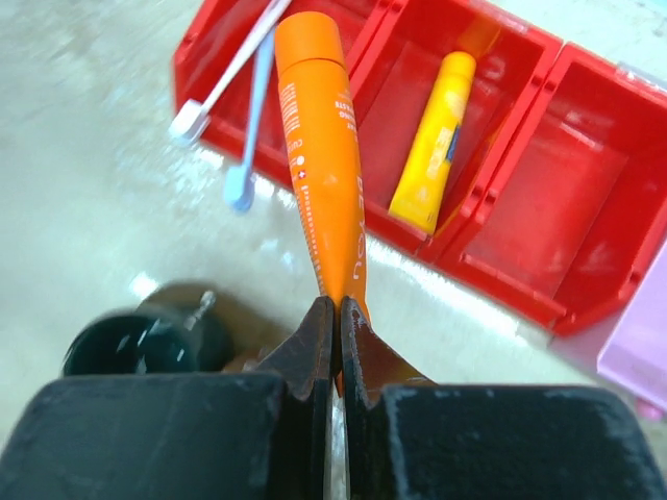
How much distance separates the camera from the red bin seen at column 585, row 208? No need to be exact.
14 inches
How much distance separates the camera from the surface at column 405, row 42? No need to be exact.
14 inches
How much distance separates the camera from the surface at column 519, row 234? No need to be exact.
14 inches
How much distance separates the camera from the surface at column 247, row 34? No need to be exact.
14 inches
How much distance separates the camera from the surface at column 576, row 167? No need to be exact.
14 inches
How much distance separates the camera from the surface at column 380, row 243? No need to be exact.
14 inches
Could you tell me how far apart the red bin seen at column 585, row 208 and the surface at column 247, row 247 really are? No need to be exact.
12 inches
